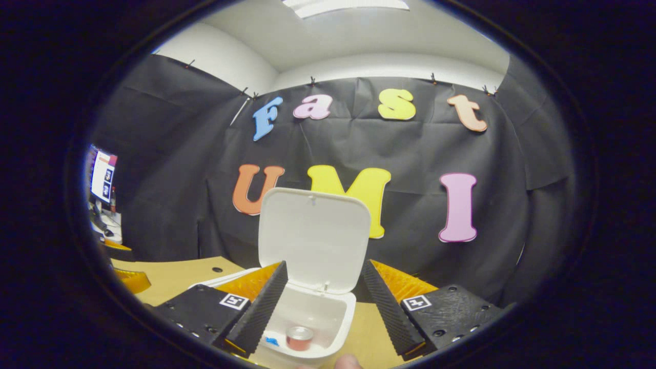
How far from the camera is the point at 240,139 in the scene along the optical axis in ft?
3.050

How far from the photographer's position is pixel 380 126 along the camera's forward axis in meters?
0.655

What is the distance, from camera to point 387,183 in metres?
0.583

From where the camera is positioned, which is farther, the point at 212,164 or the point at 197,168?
the point at 212,164

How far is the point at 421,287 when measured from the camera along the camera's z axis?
8.2cm

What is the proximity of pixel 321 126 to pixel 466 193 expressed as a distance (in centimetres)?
72.6

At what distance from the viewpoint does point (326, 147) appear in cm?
70.7

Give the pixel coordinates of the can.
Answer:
[300,337]

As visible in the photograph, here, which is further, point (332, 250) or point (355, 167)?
point (355, 167)

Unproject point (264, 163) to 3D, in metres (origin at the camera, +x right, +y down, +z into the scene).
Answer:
(-0.347, -0.158, 0.799)

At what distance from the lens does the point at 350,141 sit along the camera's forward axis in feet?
2.240

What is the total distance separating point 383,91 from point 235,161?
97.8cm

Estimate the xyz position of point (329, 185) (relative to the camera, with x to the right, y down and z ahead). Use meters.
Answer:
(-0.002, -0.020, 0.655)

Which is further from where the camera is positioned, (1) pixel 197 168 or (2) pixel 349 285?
(1) pixel 197 168

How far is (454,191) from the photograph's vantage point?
0.470 metres

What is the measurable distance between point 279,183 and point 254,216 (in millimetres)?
223

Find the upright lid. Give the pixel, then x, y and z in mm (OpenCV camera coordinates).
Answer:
(313, 239), at (-28, 91, 253)

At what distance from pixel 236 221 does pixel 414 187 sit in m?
0.861

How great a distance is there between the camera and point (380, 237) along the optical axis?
541 mm
